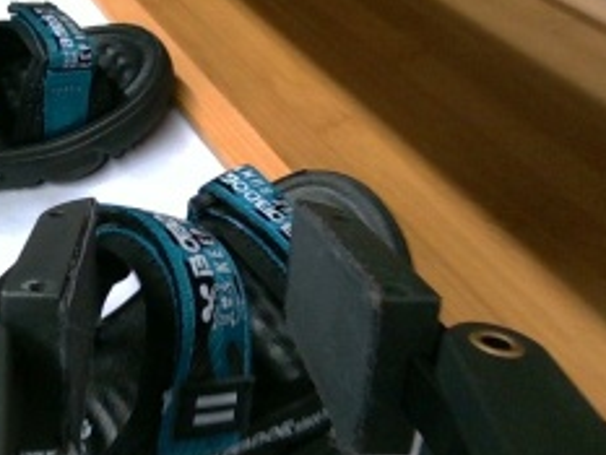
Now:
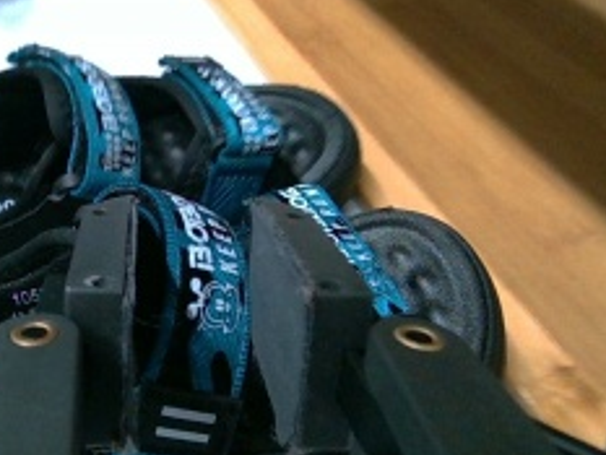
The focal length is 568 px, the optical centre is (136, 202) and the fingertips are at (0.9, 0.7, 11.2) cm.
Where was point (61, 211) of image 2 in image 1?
out of view
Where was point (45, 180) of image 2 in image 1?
out of view
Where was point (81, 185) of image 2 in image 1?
out of view
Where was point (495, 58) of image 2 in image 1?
out of view
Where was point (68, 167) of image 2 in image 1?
out of view
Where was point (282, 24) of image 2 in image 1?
out of view
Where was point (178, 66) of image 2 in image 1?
[20, 9]
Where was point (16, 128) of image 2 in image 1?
out of view
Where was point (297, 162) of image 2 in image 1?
[123, 80]
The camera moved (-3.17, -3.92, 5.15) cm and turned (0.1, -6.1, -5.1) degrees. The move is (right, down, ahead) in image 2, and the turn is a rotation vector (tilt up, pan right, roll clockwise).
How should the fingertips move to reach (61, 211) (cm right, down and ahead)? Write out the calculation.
Same point in image 1: out of view, so can't triangulate
Depth by eye ≈ 15.7 cm
Right of the camera = (x − centre x) × depth / focal length = (61 − 136) × 15.7 / 568 = -2.1 cm
Down from the camera = (y − centre y) × depth / focal length = (211 − 202) × 15.7 / 568 = 0.2 cm
Offset = (right, down, depth) − fingertips = (-2.1, 0.2, 15.7) − (0.9, 0.7, 11.2) = (-3.0, -0.5, 4.5) cm
Between the fingers? no
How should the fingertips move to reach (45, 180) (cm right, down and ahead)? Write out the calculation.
Same point in image 1: out of view, so can't triangulate
Depth by eye ≈ 15.7 cm
Right of the camera = (x − centre x) × depth / focal length = (45 − 136) × 15.7 / 568 = -2.5 cm
Down from the camera = (y − centre y) × depth / focal length = (180 − 202) × 15.7 / 568 = -0.6 cm
Offset = (right, down, depth) − fingertips = (-2.5, -0.6, 15.7) − (0.9, 0.7, 11.2) = (-3.4, -1.3, 4.5) cm
Between the fingers? no
